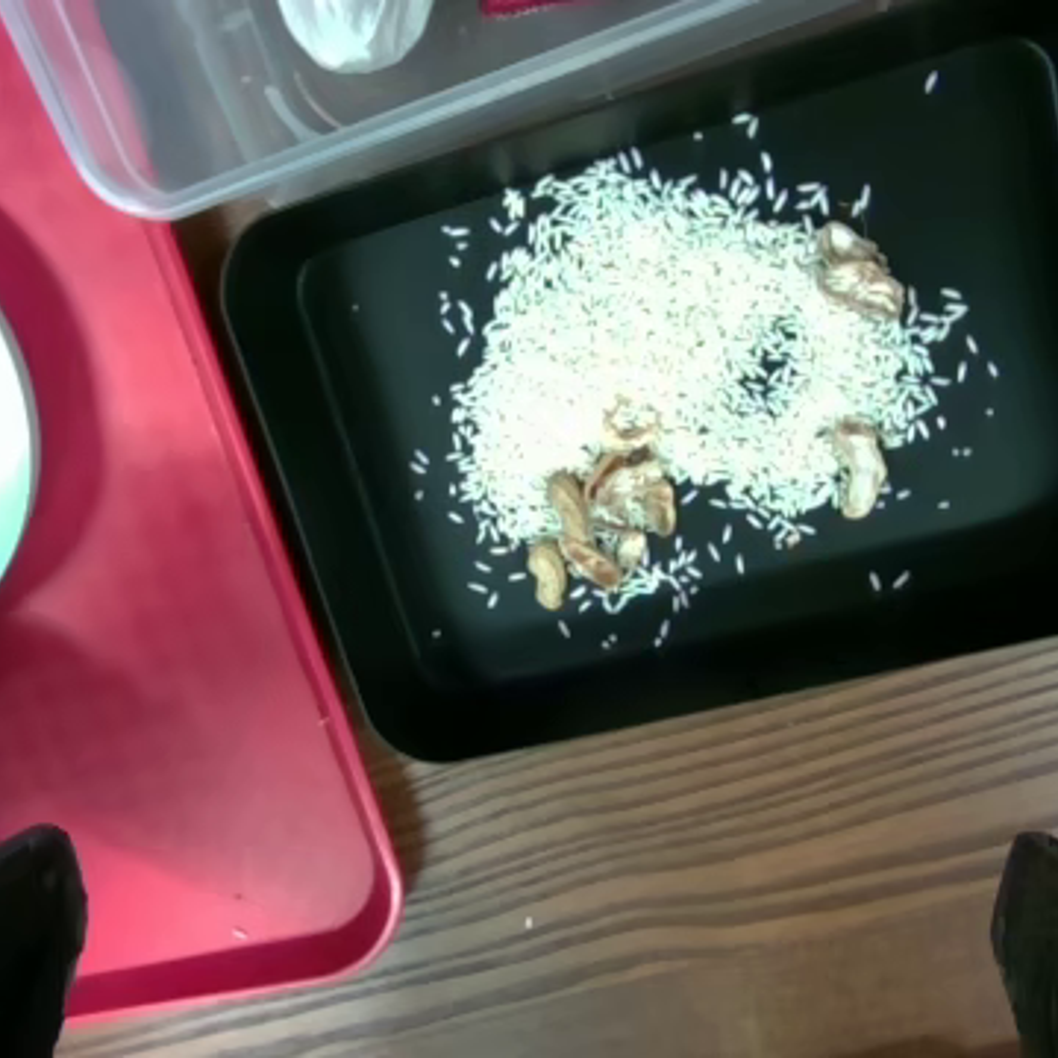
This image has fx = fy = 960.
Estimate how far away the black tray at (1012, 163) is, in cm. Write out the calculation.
Real size ~ 19.8 cm
Edges: (667, 87), (797, 685)
Size in pixels = sqrt((797 - 667)**2 + (685 - 87)**2) = 612 px
Distance = focal length * real size / size in pixels = 960 * 19.8 / 612 = 31.1 cm
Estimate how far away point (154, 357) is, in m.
0.34
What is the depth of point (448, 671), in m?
0.36
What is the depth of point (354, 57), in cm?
27.6
